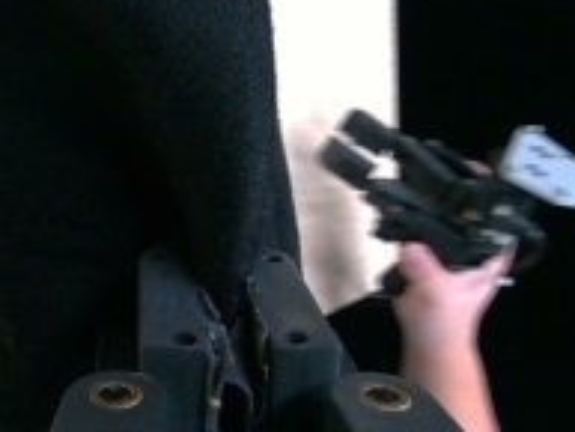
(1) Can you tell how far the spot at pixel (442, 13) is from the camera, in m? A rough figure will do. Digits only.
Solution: 1.32
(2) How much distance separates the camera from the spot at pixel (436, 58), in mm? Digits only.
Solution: 1325
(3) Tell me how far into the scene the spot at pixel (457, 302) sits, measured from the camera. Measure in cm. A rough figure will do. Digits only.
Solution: 49
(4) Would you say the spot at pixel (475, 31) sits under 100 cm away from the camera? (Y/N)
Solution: N
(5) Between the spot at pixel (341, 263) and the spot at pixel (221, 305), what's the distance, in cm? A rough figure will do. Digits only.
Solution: 49
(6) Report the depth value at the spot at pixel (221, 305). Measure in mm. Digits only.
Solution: 98
